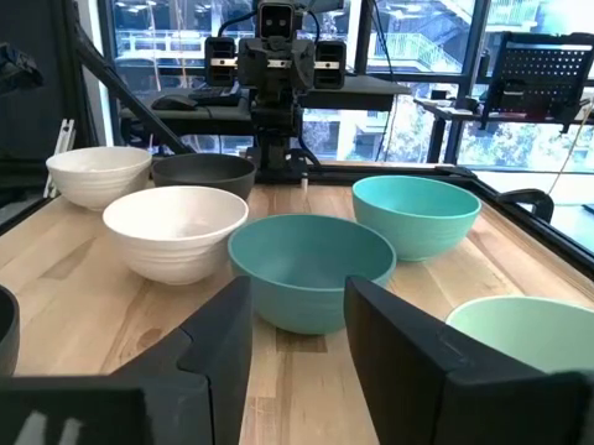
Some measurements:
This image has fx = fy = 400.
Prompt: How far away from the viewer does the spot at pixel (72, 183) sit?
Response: It's 21.1 in away.

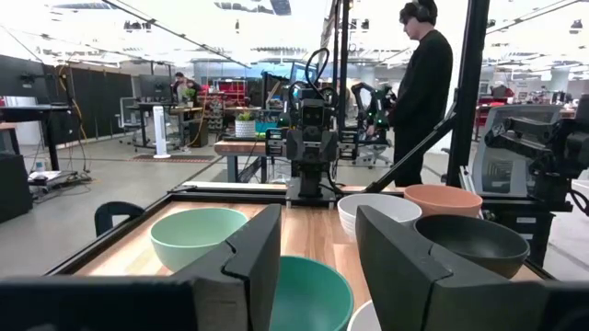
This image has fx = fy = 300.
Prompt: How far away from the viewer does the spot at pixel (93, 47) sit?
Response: It's 202.6 in away.

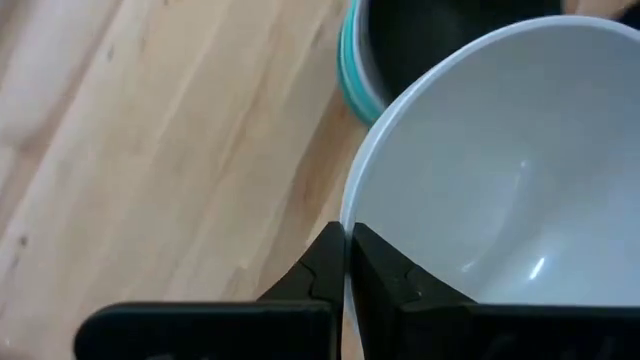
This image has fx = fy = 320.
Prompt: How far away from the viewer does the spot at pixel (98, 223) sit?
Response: It's 12.4 in away.

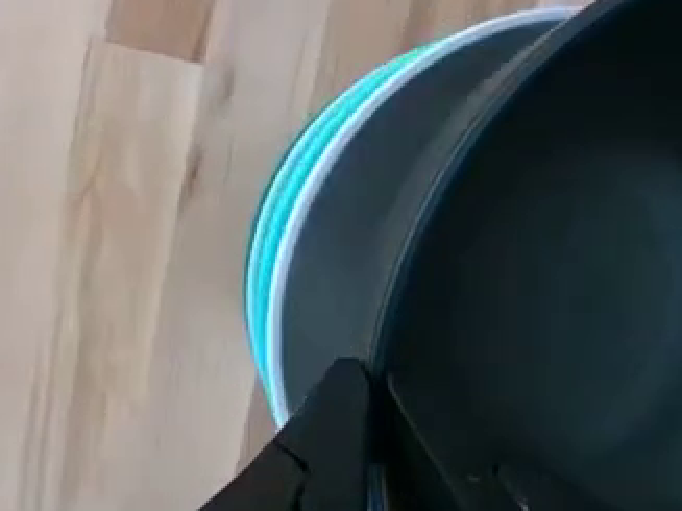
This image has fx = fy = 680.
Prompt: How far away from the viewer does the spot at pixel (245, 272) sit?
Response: It's 11.0 in away.

